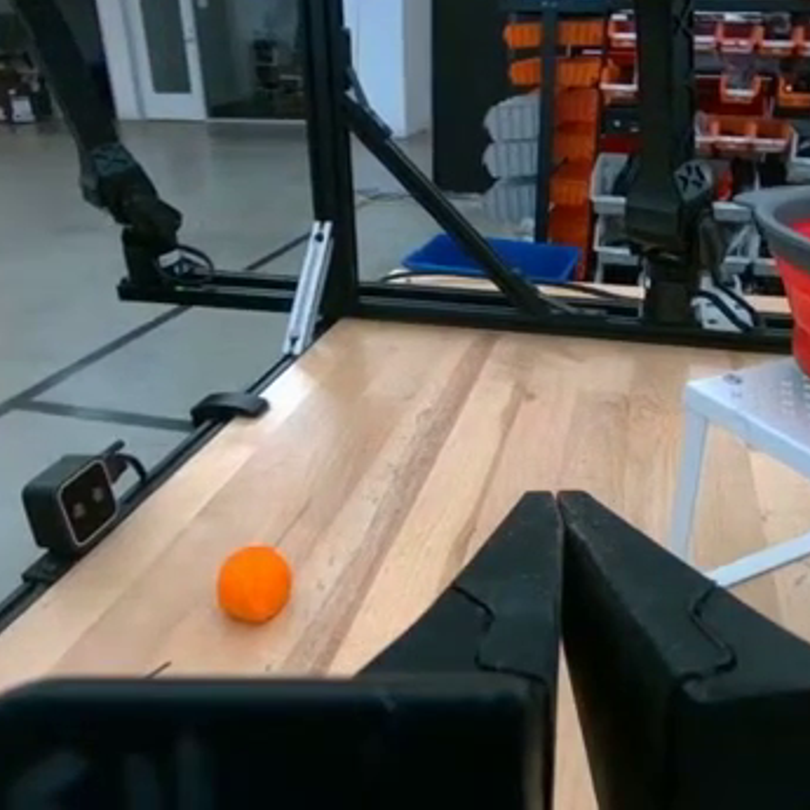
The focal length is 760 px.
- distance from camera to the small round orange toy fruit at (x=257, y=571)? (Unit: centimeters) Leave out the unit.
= 41.8
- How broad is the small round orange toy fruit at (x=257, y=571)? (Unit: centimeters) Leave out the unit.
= 3.9
